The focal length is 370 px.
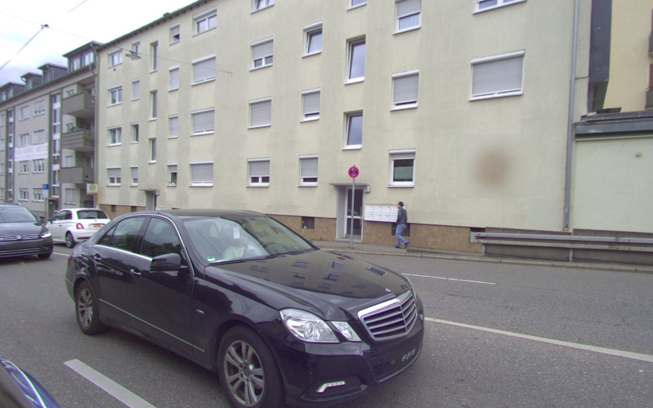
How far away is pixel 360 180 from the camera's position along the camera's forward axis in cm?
1501

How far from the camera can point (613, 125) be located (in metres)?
10.2

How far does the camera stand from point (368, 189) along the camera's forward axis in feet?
48.2

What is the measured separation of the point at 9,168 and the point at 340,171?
44819mm

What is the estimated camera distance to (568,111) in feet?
36.1

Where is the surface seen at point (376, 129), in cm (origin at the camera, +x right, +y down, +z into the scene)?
(202, -287, 1462)

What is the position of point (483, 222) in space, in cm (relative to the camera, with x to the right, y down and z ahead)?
(528, 60, 1229)

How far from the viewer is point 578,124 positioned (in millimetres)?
10666

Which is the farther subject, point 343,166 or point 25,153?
point 25,153

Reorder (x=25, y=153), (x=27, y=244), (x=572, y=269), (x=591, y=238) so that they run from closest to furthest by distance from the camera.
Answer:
(x=572, y=269)
(x=591, y=238)
(x=27, y=244)
(x=25, y=153)

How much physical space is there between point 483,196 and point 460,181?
918mm

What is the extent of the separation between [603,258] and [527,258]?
1651mm

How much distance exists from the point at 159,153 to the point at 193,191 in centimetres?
433

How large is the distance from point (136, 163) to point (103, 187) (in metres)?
4.99

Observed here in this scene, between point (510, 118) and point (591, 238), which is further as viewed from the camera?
point (510, 118)

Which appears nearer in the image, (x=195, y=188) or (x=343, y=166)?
(x=343, y=166)

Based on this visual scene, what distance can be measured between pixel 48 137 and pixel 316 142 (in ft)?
104

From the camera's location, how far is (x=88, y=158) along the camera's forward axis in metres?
31.7

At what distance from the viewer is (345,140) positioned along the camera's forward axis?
15.7m

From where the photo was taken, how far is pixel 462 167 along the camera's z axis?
12705 millimetres

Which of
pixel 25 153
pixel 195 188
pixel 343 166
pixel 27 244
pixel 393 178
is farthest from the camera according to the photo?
pixel 25 153

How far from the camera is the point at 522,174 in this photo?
11688mm

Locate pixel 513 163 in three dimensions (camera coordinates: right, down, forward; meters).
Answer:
(6.10, -1.27, 11.95)
